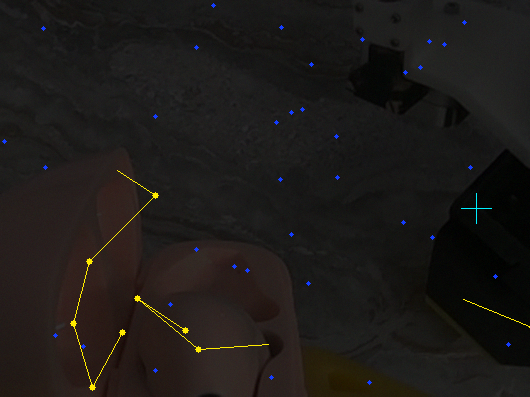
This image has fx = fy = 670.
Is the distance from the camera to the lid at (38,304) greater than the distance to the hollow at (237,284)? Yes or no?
no
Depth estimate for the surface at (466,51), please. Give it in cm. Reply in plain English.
Its depth is about 22.5 cm.
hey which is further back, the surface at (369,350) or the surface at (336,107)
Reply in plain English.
It would be the surface at (336,107).
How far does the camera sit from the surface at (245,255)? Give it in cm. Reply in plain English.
It's about 9.4 cm away.
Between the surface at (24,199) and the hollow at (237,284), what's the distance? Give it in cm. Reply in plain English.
Close to 3.3 cm.
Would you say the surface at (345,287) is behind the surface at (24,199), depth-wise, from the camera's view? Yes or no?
yes
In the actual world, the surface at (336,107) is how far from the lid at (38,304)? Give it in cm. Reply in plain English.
Somewhere around 28.4 cm.
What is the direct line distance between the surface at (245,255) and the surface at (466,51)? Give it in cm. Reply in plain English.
I get 15.8 cm.
